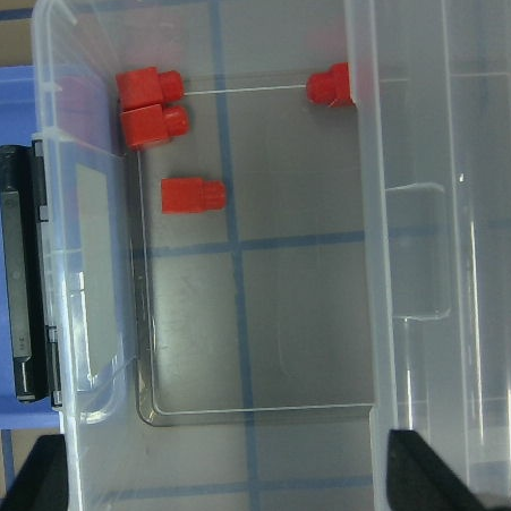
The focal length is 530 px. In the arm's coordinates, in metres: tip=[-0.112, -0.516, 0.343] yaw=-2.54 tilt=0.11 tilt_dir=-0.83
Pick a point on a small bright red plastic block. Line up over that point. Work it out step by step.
Small bright red plastic block: at (143, 87)
Spot straight below the gripper: (205, 313)
Gap right in the image ~ -0.050 m
Gap up in the image ~ 0.204 m
Image right, in the arm's axes = (cos(yaw), sin(yaw)) = (cos(-2.54), sin(-2.54)) = (-0.824, -0.566)
Image up, in the arm's axes = (-sin(yaw), cos(yaw)) = (0.566, -0.824)
Move = gap right * image right + gap up * image up = -0.050 * (-0.824, -0.566) + 0.204 * (0.566, -0.824) = (0.157, -0.140) m
Target = tip + move = (-0.112, -0.516) + (0.157, -0.140) = (0.045, -0.656) m
Length of the move = sqrt(0.157**2 + (-0.140)**2) = 0.210 m
Lined up before moving (within 0.02 m)? 0.210 >= 0.02, so no
